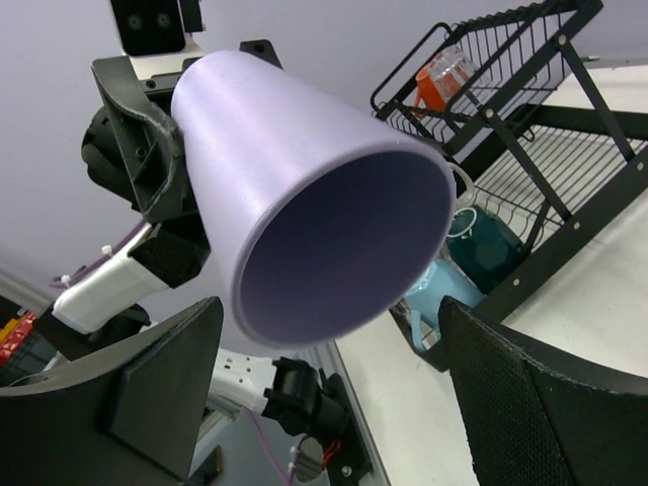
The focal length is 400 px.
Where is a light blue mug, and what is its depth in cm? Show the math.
Position in the image: (441, 280)
Opposite edges: (411, 327), (462, 275)
Apparent span = √((462 − 411)² + (327 − 275)²) = 73 px
Physical span ≈ 9.0 cm
Distance = focal length × physical span / apparent span = 400 × 9.0 / 73 = 49.3 cm
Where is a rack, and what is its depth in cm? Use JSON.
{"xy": [557, 171], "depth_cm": 60.2}
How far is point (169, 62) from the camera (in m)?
0.265
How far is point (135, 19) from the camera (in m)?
0.249
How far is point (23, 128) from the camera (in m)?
0.637
